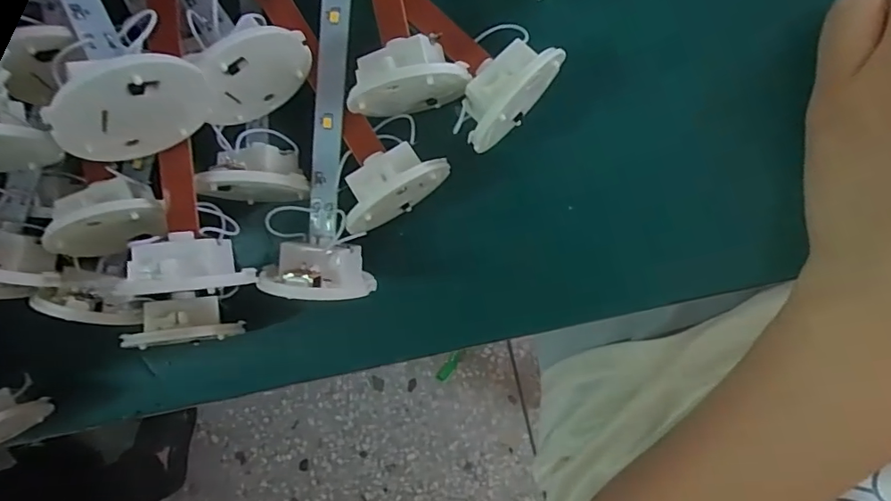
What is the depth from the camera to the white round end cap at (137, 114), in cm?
13.6
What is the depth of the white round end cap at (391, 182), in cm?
17.2
